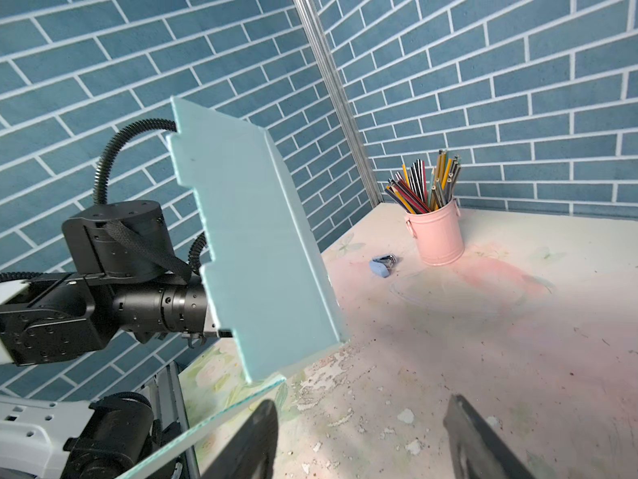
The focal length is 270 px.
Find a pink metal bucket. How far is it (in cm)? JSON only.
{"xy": [433, 228], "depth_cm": 51.4}
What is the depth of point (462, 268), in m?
0.527
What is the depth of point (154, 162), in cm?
58.1
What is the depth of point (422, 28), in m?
0.553
